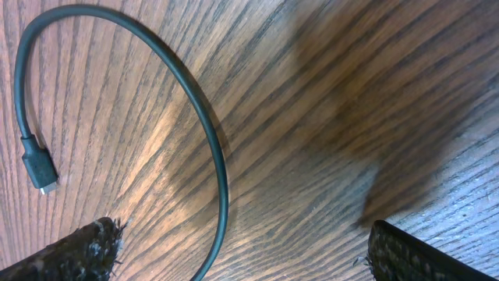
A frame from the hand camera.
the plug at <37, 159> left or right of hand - Left.
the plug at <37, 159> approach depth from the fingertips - 6.0 cm.
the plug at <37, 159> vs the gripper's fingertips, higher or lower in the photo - Higher.
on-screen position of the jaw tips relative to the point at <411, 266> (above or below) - Above.
